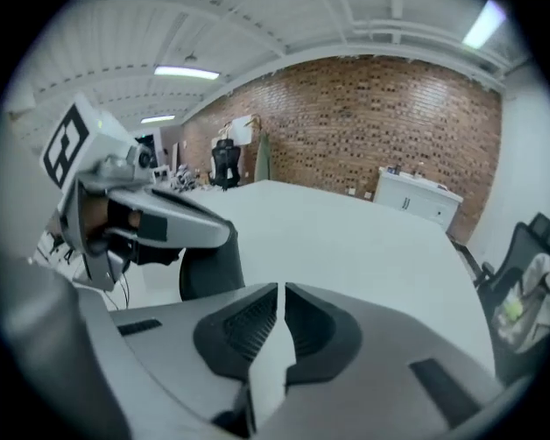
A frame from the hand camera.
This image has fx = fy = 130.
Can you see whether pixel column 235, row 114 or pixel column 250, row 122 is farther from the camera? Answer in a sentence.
Ranking pixel column 235, row 114 and pixel column 250, row 122 by depth, the farther comes out as pixel column 235, row 114.

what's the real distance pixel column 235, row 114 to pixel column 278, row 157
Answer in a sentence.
Measured point to point, pixel column 235, row 114 and pixel column 278, row 157 are 1.59 m apart.

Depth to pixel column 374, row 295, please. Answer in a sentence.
Relative to the camera, pixel column 374, row 295 sits at a depth of 0.15 m.

